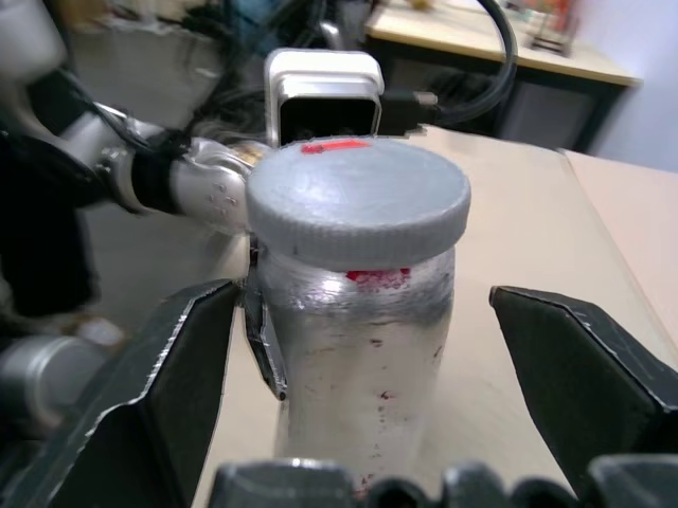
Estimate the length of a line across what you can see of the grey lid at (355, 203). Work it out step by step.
Real size ≈ 4.5 cm
Endpoints: (248, 203), (469, 203)
Size in pixels = 469 - 248 = 221 px
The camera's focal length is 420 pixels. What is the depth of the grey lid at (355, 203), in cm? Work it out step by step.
Distance from the camera = focal length * real size / size in pixels = 420 * 4.5 / 221 = 8.6 cm
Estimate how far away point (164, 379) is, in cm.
6.1
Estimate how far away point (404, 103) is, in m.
0.188
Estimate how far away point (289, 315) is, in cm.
8.7
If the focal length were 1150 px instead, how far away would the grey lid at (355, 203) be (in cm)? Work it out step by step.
Distance from the camera = focal length * real size / size in pixels = 1150 * 4.5 / 221 = 23.4 cm
